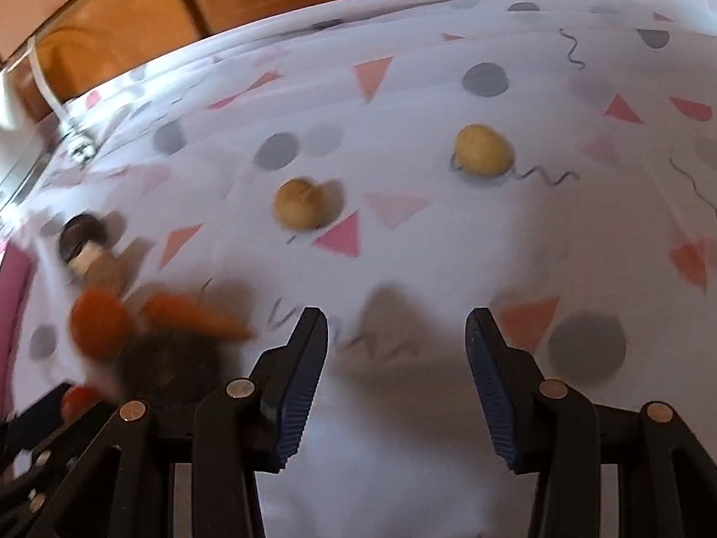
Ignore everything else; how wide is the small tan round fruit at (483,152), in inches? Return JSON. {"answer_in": 1.2}
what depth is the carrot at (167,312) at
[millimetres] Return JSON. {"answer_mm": 145}
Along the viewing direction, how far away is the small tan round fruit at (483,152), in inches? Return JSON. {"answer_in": 6.9}
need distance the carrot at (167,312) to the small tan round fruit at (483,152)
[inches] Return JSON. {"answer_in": 6.6}
